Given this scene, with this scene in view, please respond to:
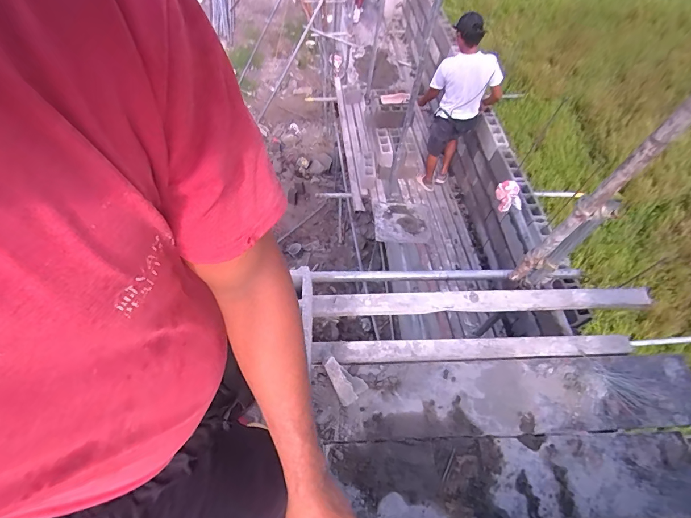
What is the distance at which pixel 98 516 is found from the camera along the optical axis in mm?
412

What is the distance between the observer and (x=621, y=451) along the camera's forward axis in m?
1.299

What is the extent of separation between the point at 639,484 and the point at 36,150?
70.51 inches

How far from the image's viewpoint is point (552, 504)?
3.916 ft

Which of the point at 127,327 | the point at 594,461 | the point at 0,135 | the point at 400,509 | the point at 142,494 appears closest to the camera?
the point at 0,135

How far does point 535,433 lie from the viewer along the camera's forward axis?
4.297ft

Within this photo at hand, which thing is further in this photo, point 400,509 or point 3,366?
point 400,509

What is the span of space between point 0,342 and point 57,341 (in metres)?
0.027

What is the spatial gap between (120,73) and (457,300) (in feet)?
4.964

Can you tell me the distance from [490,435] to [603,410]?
46.4 cm

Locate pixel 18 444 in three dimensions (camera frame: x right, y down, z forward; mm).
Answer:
(-185, 105, 202)

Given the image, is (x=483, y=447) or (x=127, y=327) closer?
(x=127, y=327)

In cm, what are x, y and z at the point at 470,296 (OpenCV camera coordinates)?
(53.9, 16.3, 154.2)

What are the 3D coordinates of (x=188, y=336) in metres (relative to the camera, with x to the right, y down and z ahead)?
(-0.147, 0.073, 0.334)

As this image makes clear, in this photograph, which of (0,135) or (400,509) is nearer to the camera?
(0,135)

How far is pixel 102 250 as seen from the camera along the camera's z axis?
0.184m

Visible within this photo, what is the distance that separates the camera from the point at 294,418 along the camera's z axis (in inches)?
15.31

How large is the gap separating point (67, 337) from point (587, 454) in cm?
163.0

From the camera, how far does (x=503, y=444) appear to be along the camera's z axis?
128.5cm

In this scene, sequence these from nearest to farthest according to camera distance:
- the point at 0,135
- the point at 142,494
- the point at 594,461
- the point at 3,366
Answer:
the point at 0,135 → the point at 3,366 → the point at 142,494 → the point at 594,461

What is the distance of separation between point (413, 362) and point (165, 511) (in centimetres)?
106.9

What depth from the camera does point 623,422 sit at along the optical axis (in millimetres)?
1344

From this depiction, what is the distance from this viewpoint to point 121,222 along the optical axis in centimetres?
18.7
